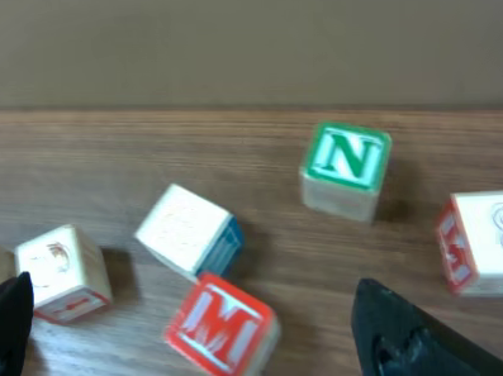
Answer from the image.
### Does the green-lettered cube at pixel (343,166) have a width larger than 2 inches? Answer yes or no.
No.

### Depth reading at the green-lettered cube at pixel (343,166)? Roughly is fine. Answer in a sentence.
That's 7 inches.

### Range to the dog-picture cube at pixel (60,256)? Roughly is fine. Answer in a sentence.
That's 7 inches.

